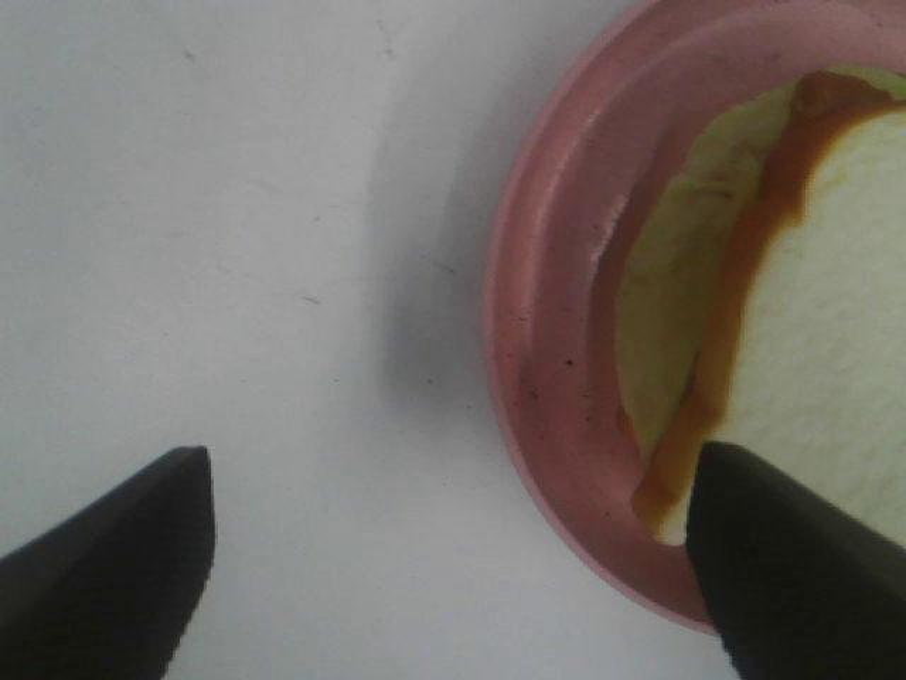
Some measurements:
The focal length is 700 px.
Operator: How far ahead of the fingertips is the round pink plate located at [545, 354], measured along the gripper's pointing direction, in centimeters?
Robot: 10.9 cm
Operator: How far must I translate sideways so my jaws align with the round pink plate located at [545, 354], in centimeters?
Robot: 3.3 cm to the right
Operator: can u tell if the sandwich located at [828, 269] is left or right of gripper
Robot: right
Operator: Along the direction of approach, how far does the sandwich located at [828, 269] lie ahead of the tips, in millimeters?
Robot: 77 mm
